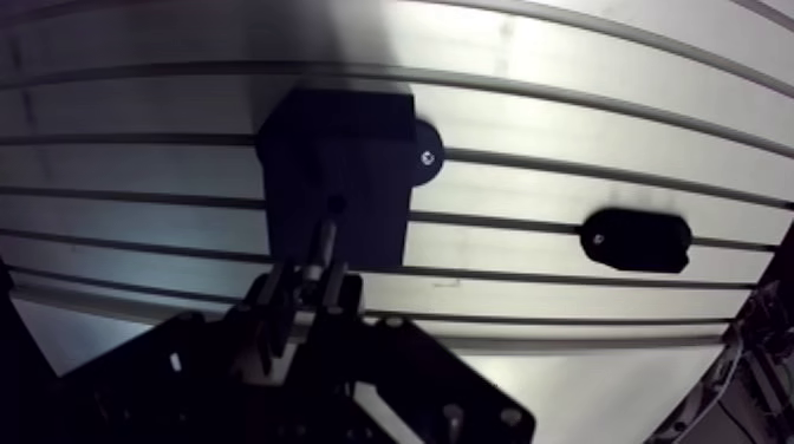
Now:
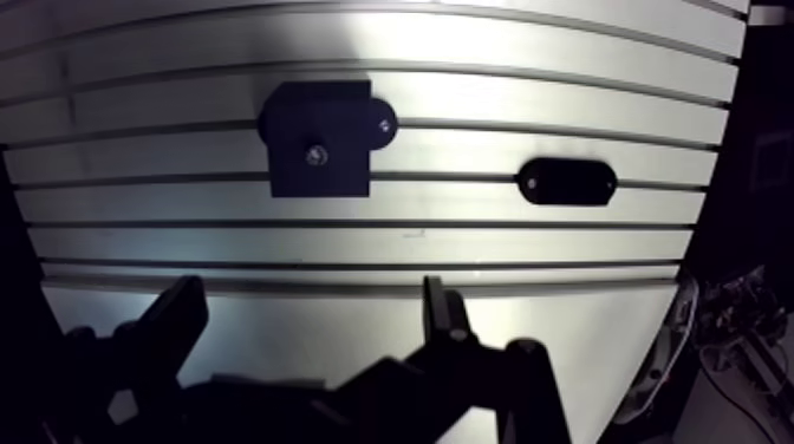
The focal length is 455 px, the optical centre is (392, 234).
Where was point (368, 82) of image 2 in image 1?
[409, 97]
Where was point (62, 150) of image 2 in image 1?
[21, 153]
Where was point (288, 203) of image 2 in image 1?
hidden
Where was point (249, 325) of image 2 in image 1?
hidden
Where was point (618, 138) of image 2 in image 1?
[700, 191]
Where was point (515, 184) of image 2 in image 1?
[577, 236]
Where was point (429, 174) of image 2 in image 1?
[474, 217]
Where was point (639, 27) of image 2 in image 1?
[749, 63]
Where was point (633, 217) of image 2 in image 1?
[696, 276]
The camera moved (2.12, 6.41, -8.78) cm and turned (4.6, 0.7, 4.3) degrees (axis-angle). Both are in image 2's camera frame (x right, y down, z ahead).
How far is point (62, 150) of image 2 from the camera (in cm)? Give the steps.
Same point in image 1: (21, 153)
Lens distortion: too large to triangulate
Estimated depth ≈ 36.9 cm
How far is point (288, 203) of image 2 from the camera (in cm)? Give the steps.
Same point in image 1: hidden, so can't triangulate
Estimated depth ≈ 41.4 cm
